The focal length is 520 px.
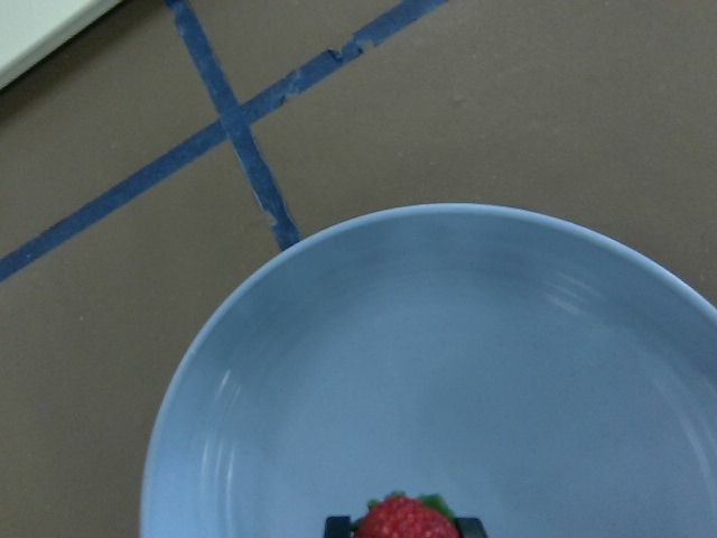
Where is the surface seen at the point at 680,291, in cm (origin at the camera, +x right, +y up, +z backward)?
(9.1, -0.7, -14.7)

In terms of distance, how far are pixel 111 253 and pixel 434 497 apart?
0.16 metres

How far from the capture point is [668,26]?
170mm

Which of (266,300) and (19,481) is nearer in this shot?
(266,300)

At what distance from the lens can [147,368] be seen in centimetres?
21.1

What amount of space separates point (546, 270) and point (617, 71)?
0.07 metres

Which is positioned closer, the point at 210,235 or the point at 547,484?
the point at 547,484

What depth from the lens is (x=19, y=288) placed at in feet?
0.76

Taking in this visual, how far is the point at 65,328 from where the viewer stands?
223 mm

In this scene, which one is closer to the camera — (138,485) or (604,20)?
(604,20)

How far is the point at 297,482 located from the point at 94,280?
4.78 inches

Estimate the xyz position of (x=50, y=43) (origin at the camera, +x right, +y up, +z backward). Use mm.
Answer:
(-137, 100, -229)

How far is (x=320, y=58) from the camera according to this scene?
203 millimetres

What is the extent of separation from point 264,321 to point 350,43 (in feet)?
0.36

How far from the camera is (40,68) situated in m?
0.24

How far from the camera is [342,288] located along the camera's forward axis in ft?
0.58

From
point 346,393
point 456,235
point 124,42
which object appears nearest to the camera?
point 456,235

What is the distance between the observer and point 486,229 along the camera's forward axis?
0.518ft

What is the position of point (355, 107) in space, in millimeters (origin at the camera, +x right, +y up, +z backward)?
(-2, 61, -197)

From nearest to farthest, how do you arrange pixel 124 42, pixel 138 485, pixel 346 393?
pixel 346 393 < pixel 138 485 < pixel 124 42

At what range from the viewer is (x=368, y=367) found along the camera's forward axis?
0.596ft

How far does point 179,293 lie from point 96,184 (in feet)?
0.21

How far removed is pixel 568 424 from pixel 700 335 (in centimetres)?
4.6
